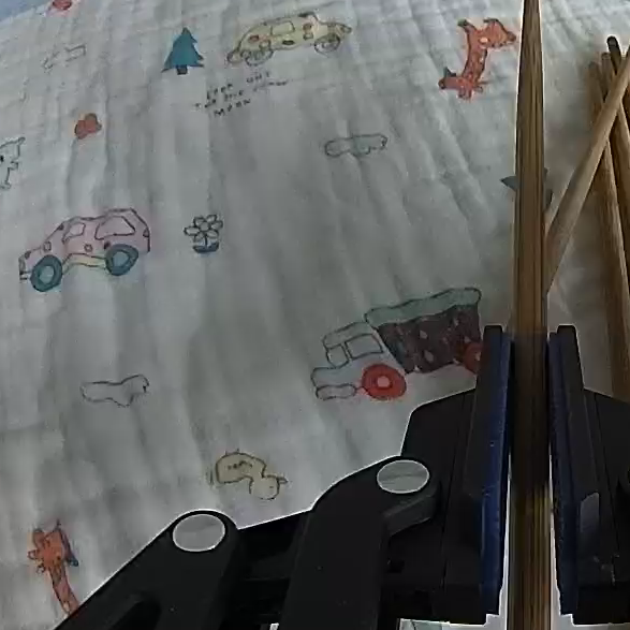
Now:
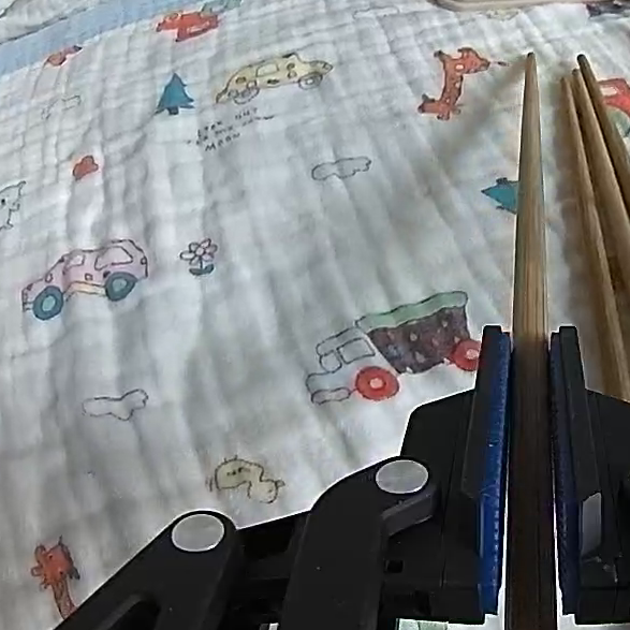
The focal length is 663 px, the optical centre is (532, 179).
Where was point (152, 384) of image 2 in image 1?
[153, 369]
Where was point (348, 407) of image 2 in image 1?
[353, 405]
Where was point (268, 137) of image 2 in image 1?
[281, 105]
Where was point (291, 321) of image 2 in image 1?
[297, 309]
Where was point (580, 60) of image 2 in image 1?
[610, 43]
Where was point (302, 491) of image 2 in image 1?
[303, 489]
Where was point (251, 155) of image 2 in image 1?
[262, 123]
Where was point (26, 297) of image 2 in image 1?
[23, 266]
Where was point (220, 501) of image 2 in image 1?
[221, 497]
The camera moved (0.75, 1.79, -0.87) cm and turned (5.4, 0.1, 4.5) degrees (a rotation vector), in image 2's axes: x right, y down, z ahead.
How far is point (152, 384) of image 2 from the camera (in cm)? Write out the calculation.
In image 1: (153, 369)
Lens distortion: too large to triangulate
Estimated depth ≈ 16.7 cm
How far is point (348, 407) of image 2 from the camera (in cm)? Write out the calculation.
In image 1: (353, 405)
Lens distortion: too large to triangulate
Estimated depth ≈ 17.2 cm
